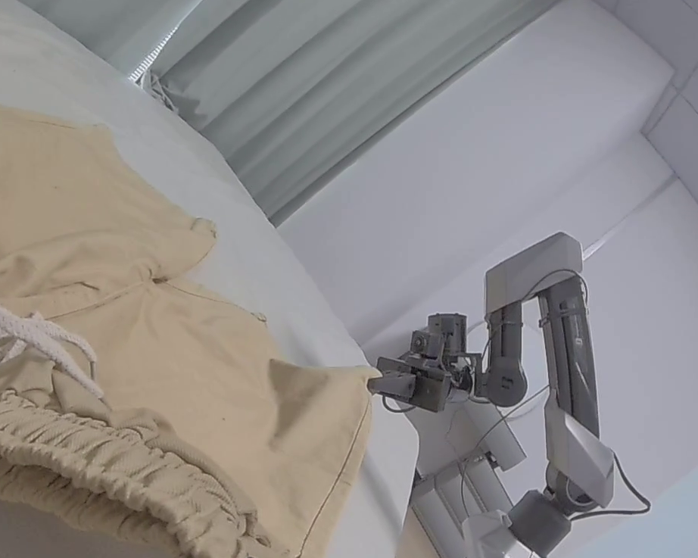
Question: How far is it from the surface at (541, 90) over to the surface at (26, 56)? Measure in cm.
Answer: 275.3 centimeters

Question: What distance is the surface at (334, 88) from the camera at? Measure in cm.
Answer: 186.4 centimeters

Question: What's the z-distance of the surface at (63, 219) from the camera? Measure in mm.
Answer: 239 millimeters

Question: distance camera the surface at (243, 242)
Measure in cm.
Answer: 77.5 centimeters

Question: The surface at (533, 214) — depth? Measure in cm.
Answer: 252.7 centimeters

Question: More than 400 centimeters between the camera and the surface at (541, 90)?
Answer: no

